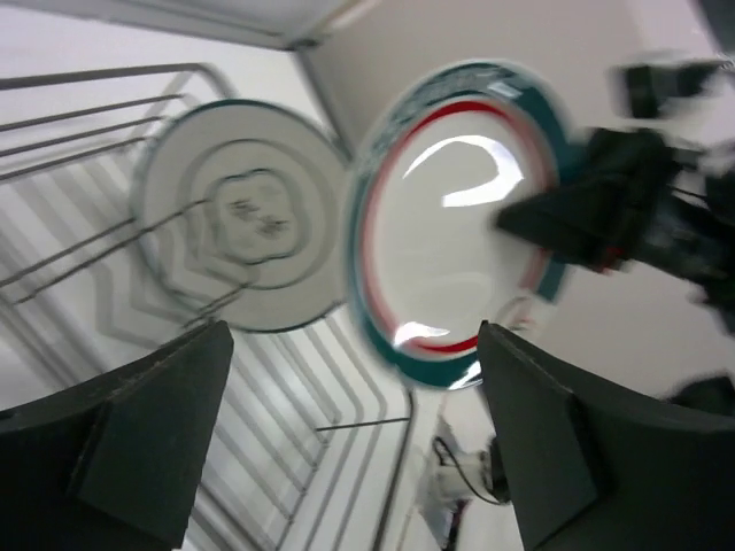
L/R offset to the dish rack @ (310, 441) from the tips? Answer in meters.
Left by 0.061 metres
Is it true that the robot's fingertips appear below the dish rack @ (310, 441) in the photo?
No
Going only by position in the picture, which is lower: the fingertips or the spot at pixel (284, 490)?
The spot at pixel (284, 490)
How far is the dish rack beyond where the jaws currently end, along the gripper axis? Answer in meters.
0.100 metres
